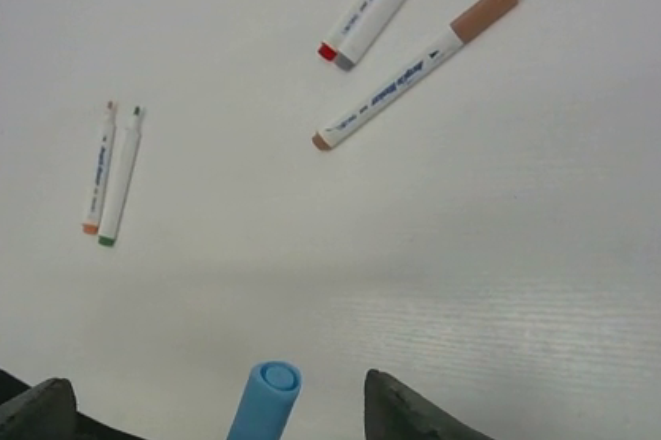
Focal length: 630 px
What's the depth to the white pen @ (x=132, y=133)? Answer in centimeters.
49.4cm
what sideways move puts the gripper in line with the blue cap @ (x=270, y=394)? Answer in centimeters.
Right: 1.2cm
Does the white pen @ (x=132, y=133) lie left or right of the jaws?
Left
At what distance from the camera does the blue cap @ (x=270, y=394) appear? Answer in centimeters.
14.3cm
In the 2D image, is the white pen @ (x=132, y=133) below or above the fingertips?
Above
